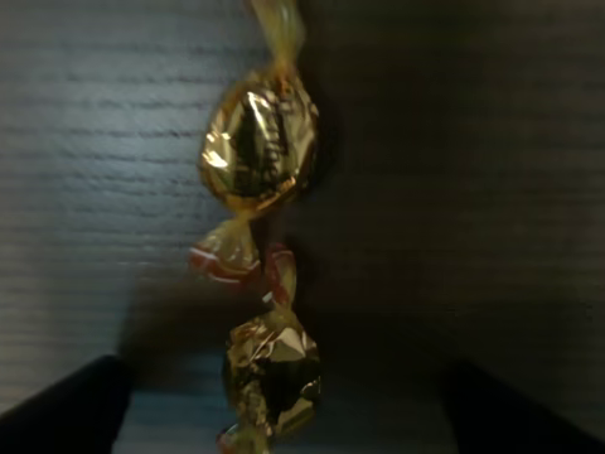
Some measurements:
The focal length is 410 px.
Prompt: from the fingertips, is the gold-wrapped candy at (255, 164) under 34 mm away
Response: No.

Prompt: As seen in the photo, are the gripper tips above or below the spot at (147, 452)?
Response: Above.

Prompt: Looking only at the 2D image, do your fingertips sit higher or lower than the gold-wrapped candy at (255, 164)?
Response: Lower.

